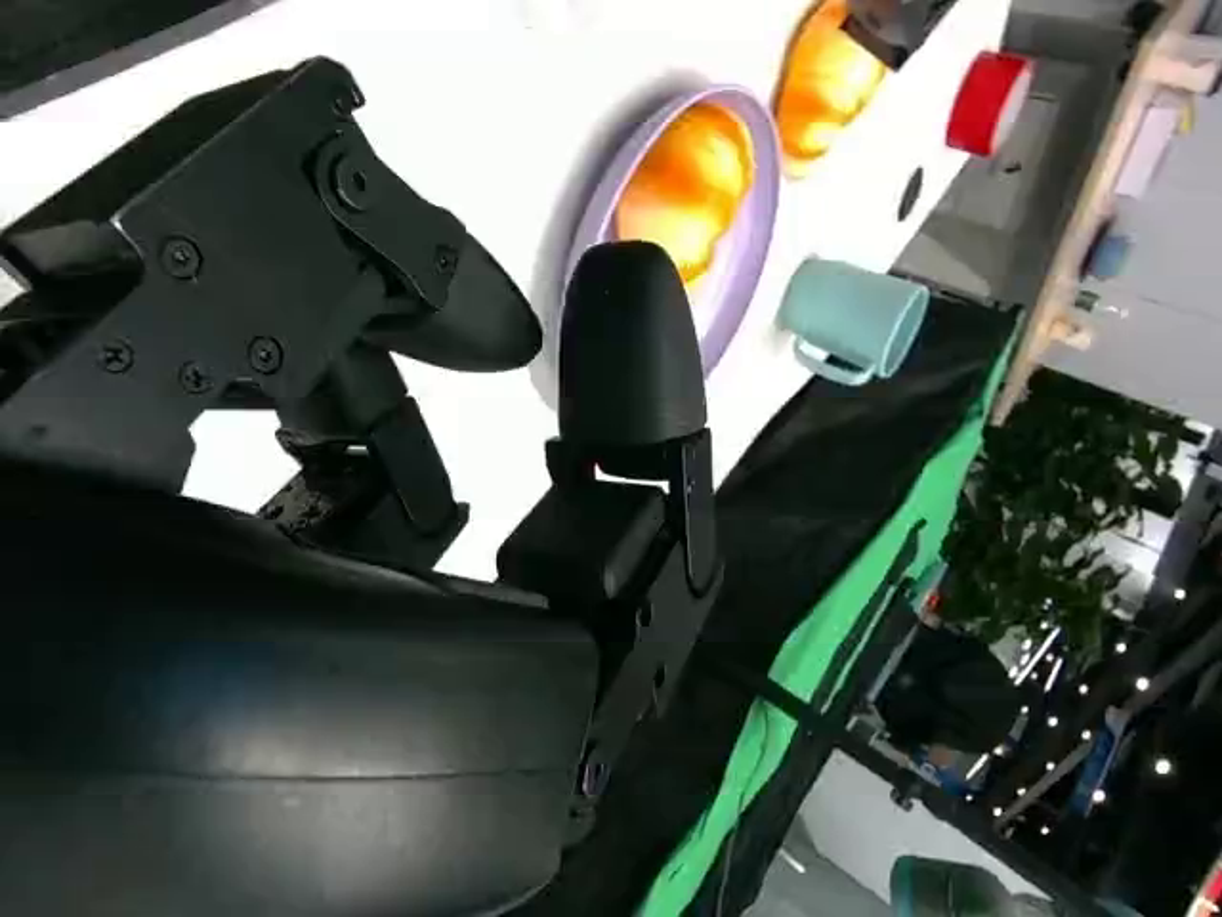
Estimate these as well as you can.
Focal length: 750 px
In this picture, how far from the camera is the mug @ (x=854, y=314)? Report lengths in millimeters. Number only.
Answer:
581
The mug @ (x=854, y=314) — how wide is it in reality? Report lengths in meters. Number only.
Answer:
0.119
